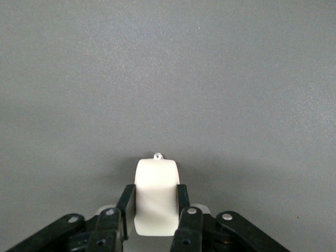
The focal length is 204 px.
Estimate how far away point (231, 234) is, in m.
0.10
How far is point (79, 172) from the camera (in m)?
0.19
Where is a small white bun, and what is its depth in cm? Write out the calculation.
Position in the image: (155, 188)
Edges: (156, 236), (157, 153)
Apparent size = √((157 − 156)² + (236 − 153)²) = 83 px
Real size ≈ 6.6 cm
Distance = focal length × real size / apparent size = 204 × 6.6 / 83 = 16.2 cm
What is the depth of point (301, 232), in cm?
19.2
